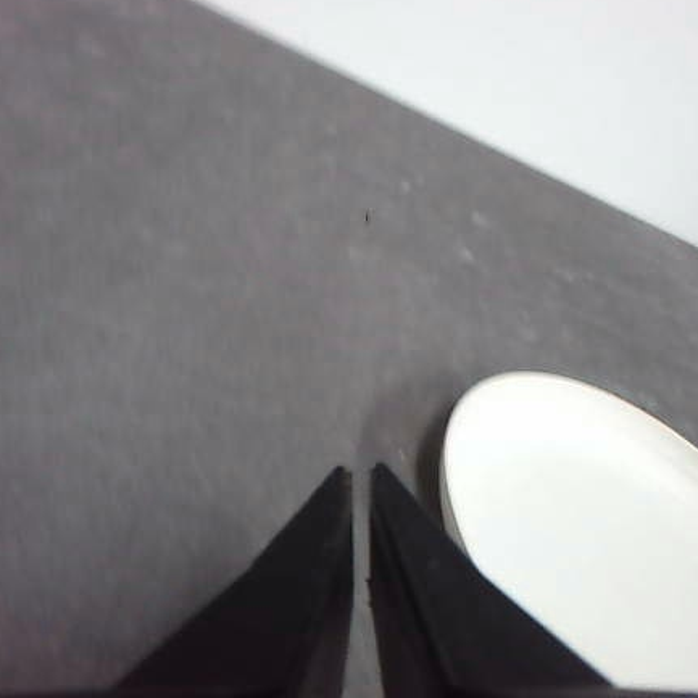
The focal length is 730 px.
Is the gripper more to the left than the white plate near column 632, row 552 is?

yes

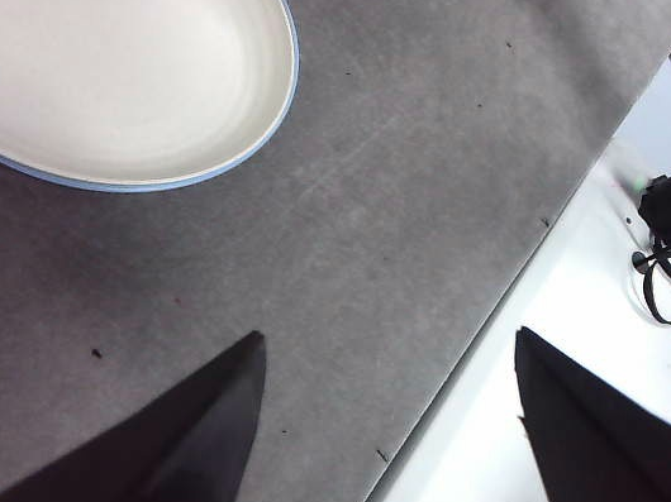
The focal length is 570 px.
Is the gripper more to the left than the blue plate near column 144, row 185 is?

no

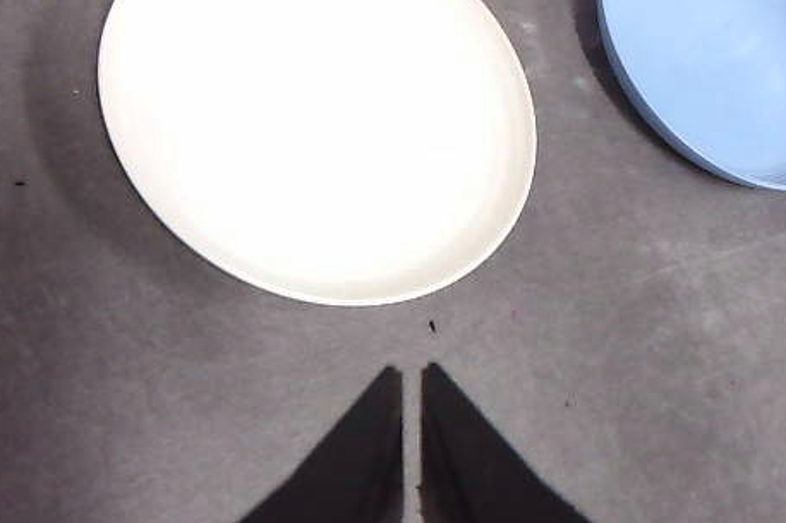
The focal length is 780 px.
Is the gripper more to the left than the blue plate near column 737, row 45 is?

yes

